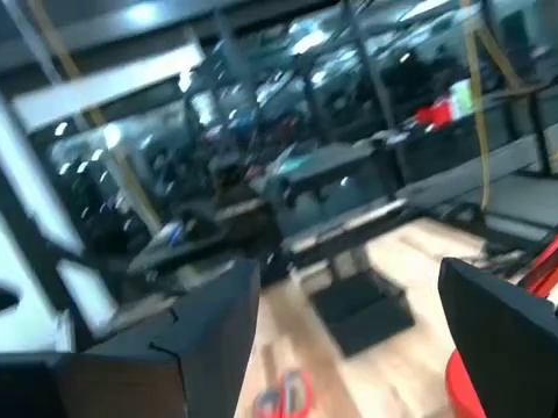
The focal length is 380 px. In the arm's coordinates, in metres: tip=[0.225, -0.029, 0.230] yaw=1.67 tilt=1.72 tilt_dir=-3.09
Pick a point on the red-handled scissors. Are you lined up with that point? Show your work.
Red-handled scissors: at (285, 401)
Where the gripper would land if lowered straight down: below the image
Gap right in the image ≈ -0.136 m
Gap up in the image ≈ 0.274 m
Image right, in the arm's axes = (cos(yaw), sin(yaw)) = (cos(1.67), sin(1.67)) = (-0.099, 0.995)
Image up, in the arm's axes = (-sin(yaw), cos(yaw)) = (-0.995, -0.099)
Move = gap right × image right + gap up × image up = -0.136 × (-0.099, 0.995) + 0.274 × (-0.995, -0.099) = (-0.259, -0.162) m
New position = tip + move = (0.225, -0.029) + (-0.259, -0.162) = (-0.034, -0.191) m
Length of the move = √((-0.259)² + (-0.162)²) = 0.305 m
Lined up (within 0.02 m)? 0.305 ≥ 0.02, so no
